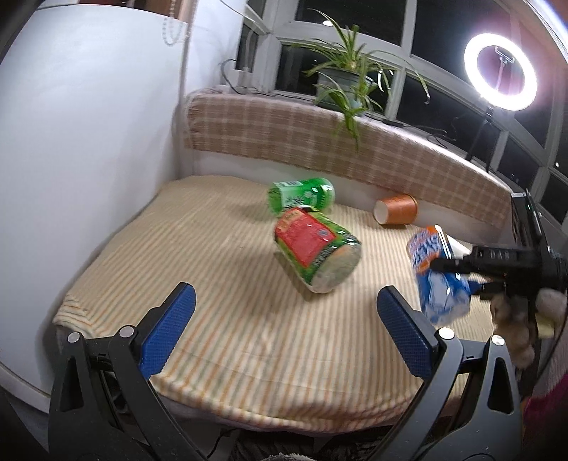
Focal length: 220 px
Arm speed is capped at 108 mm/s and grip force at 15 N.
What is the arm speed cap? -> The arm speed cap is 108 mm/s.
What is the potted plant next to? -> The potted plant is next to the windows, above the checked backrest.
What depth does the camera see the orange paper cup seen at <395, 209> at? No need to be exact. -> Approximately 411 mm
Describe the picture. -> A robot gripper holds a blue and white cylindrical object at a table with a striped cloth and other colourful cylinders, in front of a checked backrest and dark windows with a plant and a ring light.
